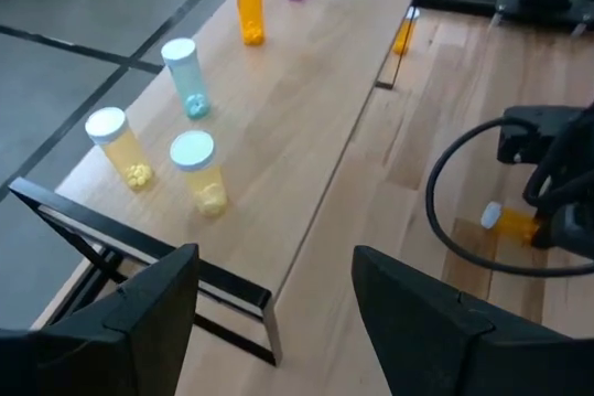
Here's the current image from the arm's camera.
**Say the yellow bottle located at <109, 131> is blown rightward. Does it drift toward the middle or the edge of the image?**
The middle.

**After rotating the photo 90 degrees clockwise, is the yellow bottle located at <109, 131> higher or lower than the orange bottle located at <249, 27>?**
Higher.

**If a second camera were placed far out along the first camera's view direction, facing back at it, which object would it see as more distant, the yellow bottle located at <109, 131> or the orange bottle located at <249, 27>?**
The yellow bottle.

**If the arm drove the camera straight at either of the yellow bottle located at <109, 131> or the orange bottle located at <249, 27> at the same speed, which would leave more time to stop before impact?**
The orange bottle.

**If you cropped rows off the bottom of the photo one at a time, which of the yellow bottle located at <109, 131> or the orange bottle located at <249, 27> would disappear first?**
The yellow bottle.

